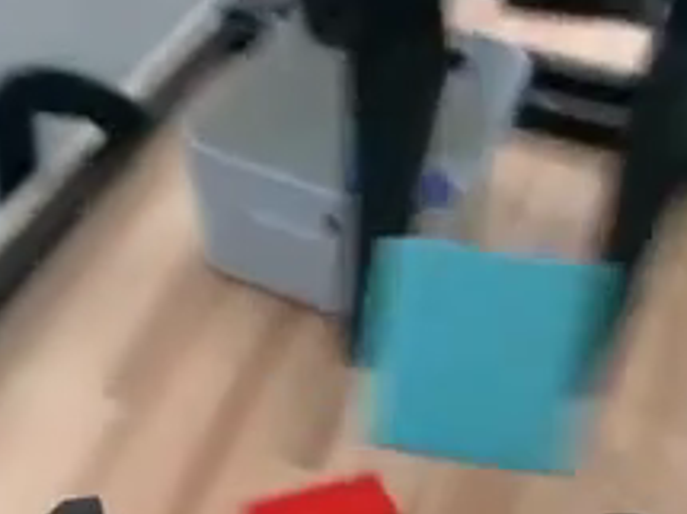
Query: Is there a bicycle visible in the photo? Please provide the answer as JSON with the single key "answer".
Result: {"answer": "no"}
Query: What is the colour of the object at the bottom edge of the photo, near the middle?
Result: Bright red
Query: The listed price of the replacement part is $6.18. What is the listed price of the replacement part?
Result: $6.18
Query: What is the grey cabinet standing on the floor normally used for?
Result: It is normally used for storing items such as documents or office supplies.
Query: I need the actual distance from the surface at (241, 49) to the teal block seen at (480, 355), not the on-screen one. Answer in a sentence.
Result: The real-world distance between the surface at (241, 49) and the teal block seen at (480, 355) is approximately 63.9 centimetres.
